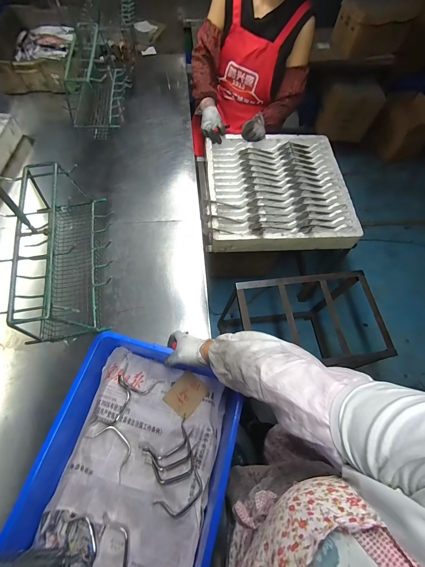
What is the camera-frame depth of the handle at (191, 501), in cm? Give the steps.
Opposite edges: (153, 504), (196, 469)
Real span parallel to the image plane ≈ 12.2 cm
Apparent span = √((196 - 153)² + (504 - 469)²) = 55 px
Focal length ≈ 260 px
Depth = focal length × real span / apparent span = 260 × 12.2 / 55 = 57.7 cm
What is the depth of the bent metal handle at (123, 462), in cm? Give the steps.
Opposite edges: (89, 436), (120, 482)
Real span parallel to the image plane ≈ 13.1 cm
Apparent span = √((120 - 89)² + (482 - 436)²) = 55 px
Depth = focal length × real span / apparent span = 260 × 13.1 / 55 = 61.9 cm
